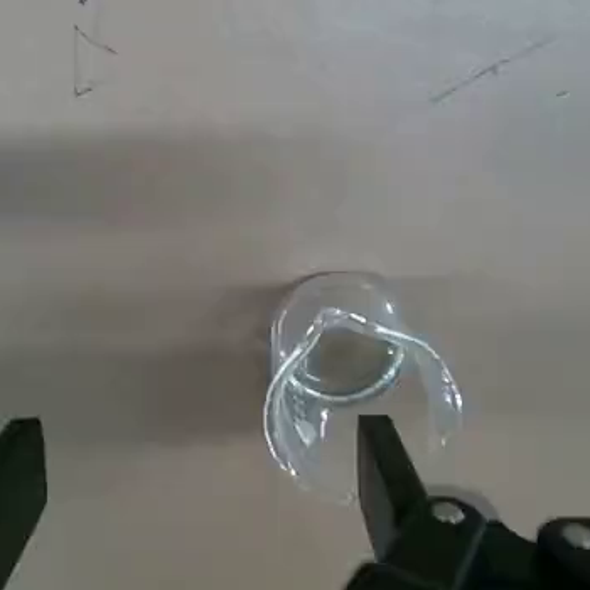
Which way is the cup located at (351, 383) from the gripper, left or right?
right

Teleop check — nudging the hand 10 centimetres forward, would it still be short of the cup located at (351, 383)? Write 1 for yes and 0 for no.
0

